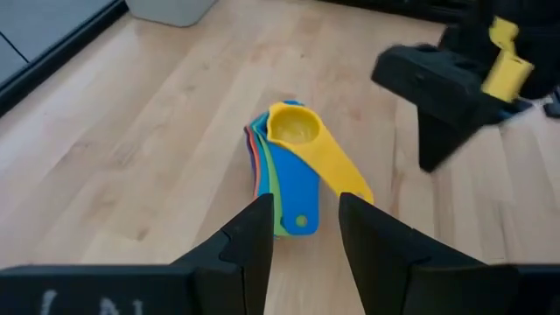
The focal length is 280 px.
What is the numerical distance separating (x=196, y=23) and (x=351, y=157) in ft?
1.213

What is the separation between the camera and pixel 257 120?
290mm

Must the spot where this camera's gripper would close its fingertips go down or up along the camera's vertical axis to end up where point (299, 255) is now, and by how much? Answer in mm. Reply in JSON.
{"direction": "down", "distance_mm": 74}

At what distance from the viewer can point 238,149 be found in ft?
1.133

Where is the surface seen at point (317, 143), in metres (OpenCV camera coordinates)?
(0.033, -0.016, 0.267)

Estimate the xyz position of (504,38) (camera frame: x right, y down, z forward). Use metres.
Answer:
(0.115, -0.063, 0.145)

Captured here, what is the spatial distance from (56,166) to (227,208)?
0.678ft

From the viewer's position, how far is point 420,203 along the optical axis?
1.028ft

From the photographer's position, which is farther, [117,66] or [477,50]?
[117,66]

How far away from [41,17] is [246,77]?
1994mm

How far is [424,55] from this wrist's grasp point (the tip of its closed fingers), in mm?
87

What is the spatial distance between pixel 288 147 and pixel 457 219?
0.667 feet

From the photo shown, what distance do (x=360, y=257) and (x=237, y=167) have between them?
257 mm

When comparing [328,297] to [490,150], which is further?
[490,150]

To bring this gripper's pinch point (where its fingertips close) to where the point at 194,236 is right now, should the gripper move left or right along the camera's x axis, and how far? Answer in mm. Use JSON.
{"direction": "left", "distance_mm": 98}

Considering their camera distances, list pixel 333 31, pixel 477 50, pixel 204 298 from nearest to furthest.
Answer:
pixel 204 298 < pixel 477 50 < pixel 333 31

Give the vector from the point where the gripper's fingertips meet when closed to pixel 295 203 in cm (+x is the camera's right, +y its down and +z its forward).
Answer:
(0.1, 1.8, 13.2)

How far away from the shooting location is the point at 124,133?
0.352m

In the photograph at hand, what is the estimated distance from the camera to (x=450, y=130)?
0.191 meters

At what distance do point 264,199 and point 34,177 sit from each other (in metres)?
0.345

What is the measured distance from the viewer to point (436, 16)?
533 mm

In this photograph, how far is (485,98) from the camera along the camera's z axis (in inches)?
4.48

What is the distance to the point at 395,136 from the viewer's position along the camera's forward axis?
0.367 m

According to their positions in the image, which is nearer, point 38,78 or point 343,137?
point 343,137

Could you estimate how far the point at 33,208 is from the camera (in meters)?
0.291

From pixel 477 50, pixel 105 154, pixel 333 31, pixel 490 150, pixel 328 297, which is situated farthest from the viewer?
pixel 333 31

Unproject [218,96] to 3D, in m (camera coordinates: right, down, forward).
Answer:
(-0.090, -0.089, 0.396)
